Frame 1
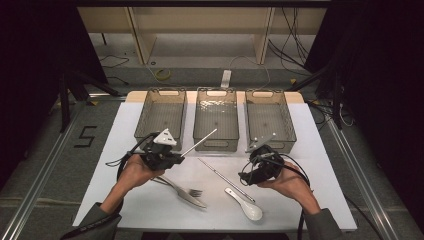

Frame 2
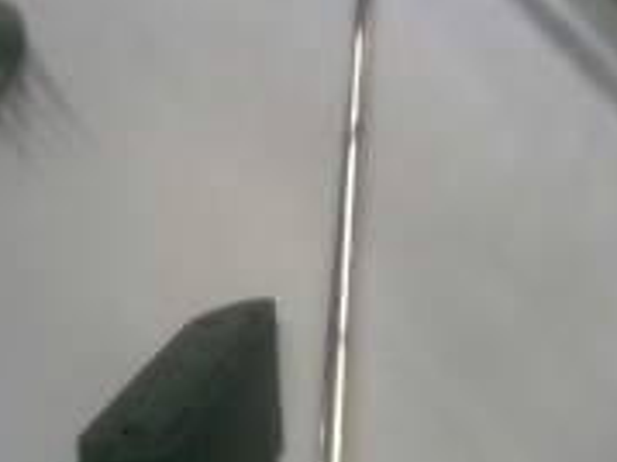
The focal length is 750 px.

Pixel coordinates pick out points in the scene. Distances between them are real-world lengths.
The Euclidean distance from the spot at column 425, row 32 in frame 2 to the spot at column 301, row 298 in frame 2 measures 8.6 cm.
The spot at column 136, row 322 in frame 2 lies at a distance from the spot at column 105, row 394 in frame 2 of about 2.0 cm.
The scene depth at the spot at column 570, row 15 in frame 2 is 21.6 cm.
